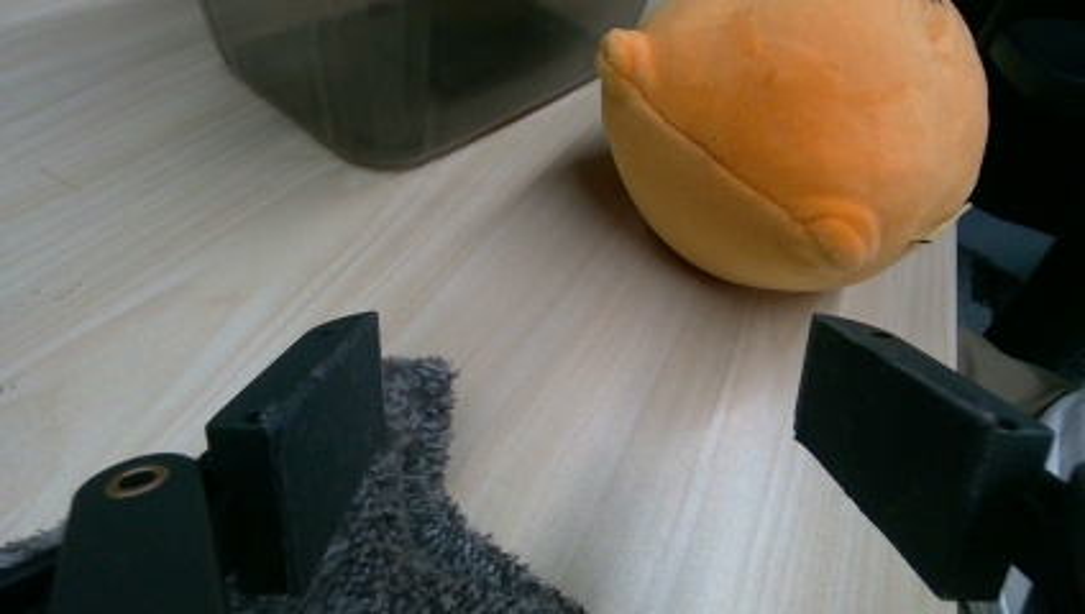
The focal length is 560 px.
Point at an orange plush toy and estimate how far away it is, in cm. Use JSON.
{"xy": [791, 126], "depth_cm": 16.1}
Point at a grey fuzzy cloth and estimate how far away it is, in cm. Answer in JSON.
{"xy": [410, 548], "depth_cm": 12.1}
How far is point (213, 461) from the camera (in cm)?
6.4
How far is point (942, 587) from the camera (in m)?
0.071
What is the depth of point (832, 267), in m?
0.167
